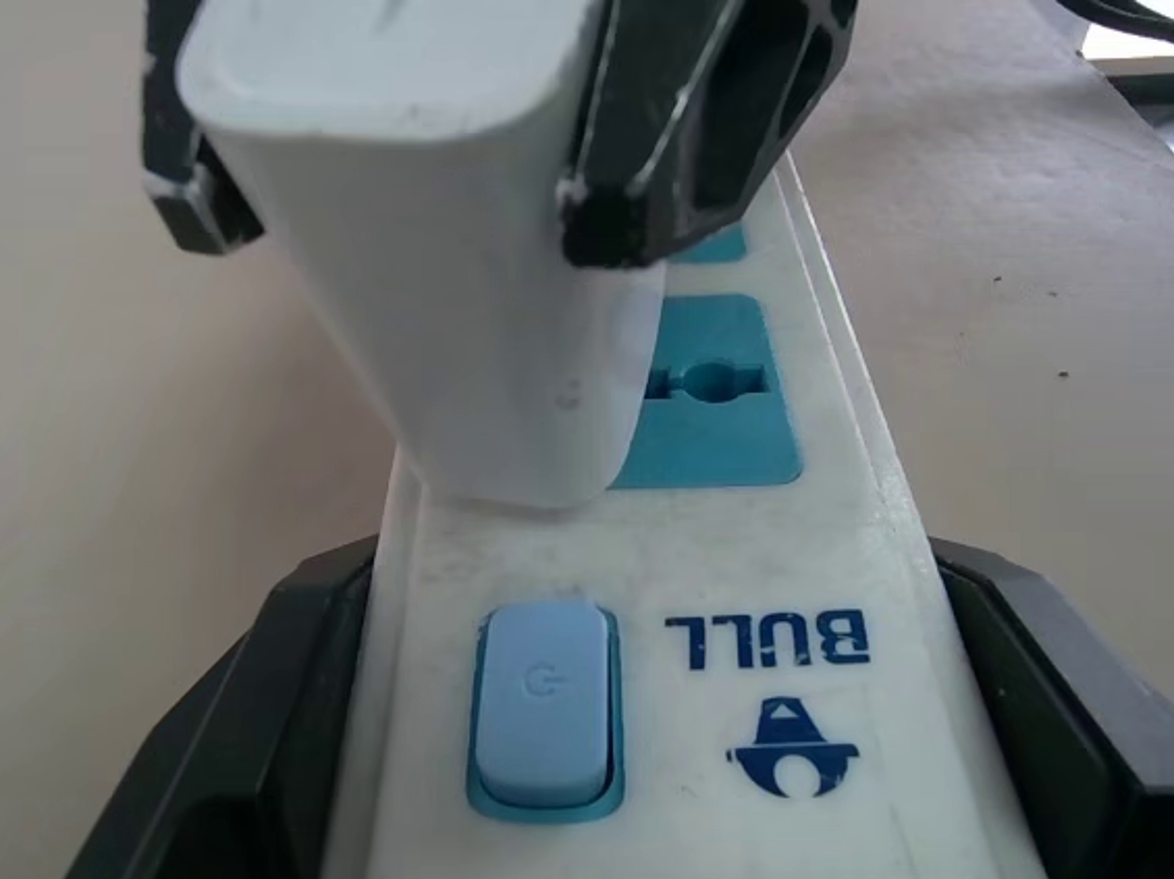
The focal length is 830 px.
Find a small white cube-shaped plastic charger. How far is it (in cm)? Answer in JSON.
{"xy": [441, 269], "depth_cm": 5.5}
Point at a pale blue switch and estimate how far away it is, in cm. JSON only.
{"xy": [549, 709], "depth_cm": 7.2}
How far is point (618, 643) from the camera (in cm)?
7.8
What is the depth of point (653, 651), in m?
0.08
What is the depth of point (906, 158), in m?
0.20
